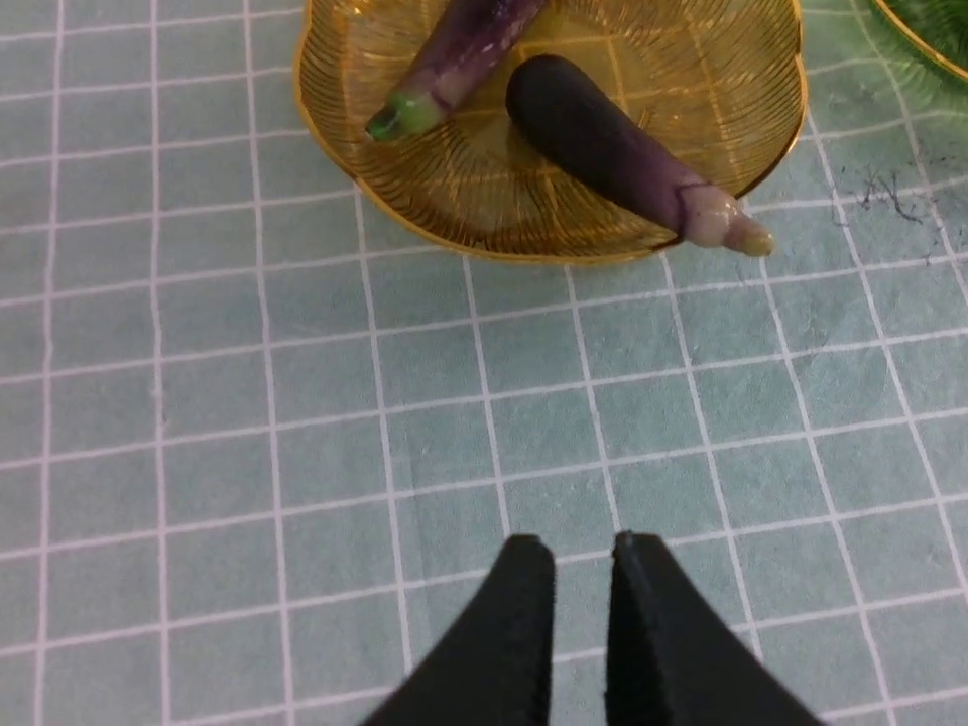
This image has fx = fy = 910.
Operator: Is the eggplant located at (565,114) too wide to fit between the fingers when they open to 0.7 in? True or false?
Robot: True.
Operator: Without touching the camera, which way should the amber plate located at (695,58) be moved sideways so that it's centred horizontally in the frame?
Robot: Left.
